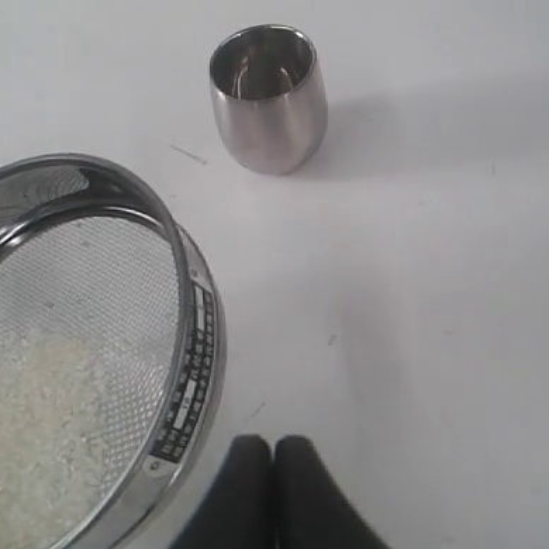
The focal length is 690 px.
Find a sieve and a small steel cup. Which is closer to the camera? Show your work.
Sieve: pixel (80, 259), depth ≈ 32.1 cm
Small steel cup: pixel (262, 123), depth ≈ 42.9 cm
Compare the depths: 32.1 < 42.9
Closer: sieve
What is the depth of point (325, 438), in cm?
38.2
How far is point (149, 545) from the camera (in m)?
0.368
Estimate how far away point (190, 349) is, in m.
0.244
